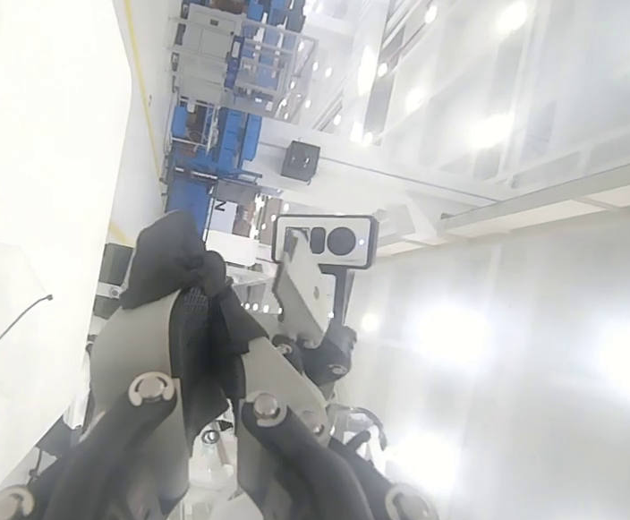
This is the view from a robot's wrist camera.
| the point at 506,442 distance from viewpoint (meters) | 4.7 |
| the point at 521,420 distance from lens (meters) | 4.6 |
| the point at 314,144 depth (meters) | 5.7 |
| depth reading for the point at 175,146 (meters) | 5.5 |
| depth at the point at 438,196 (meters) | 6.1 |
| the point at 364,140 compared to the point at 76,75, nearer | point at 76,75 |
| direct distance the point at 364,140–the point at 76,75 (meters) | 6.3 |
| the point at 314,144 distance from the point at 506,442 (meters) | 4.2 |
